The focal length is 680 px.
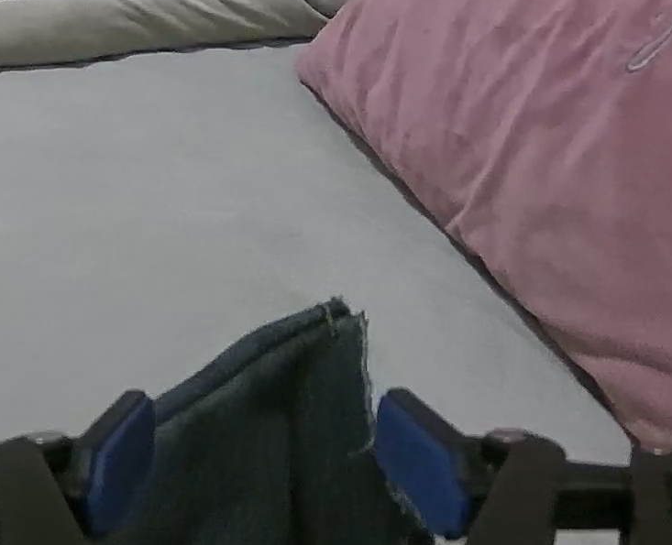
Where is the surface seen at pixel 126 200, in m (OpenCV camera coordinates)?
(-0.145, -0.050, 0.454)

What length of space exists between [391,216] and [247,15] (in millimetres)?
323

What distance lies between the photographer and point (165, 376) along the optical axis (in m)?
0.34

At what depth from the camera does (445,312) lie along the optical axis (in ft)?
1.33

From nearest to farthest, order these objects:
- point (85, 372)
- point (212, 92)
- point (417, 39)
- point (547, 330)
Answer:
1. point (85, 372)
2. point (547, 330)
3. point (417, 39)
4. point (212, 92)

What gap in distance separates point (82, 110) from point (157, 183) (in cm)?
13.7

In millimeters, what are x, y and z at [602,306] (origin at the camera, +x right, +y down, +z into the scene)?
(151, 20, 365)

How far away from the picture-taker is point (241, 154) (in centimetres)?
51.6

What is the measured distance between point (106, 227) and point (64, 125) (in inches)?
5.98

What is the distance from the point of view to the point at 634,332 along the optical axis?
34.6cm

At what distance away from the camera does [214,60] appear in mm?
648

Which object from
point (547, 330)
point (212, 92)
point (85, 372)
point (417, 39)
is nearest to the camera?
point (85, 372)

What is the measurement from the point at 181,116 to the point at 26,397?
31.0cm

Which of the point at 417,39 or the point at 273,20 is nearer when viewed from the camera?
the point at 417,39

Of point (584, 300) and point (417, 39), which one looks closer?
point (584, 300)

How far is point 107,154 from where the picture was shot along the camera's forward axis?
496mm

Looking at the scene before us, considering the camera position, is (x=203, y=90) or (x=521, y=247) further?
(x=203, y=90)

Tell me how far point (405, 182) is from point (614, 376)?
21.8 centimetres

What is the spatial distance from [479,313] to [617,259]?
3.63 inches

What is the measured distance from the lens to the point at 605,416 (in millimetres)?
353

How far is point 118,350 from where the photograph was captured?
1.147ft

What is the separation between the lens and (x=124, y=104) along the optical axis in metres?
0.56

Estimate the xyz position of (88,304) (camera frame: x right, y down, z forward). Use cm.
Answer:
(-14.1, 1.9, 37.2)
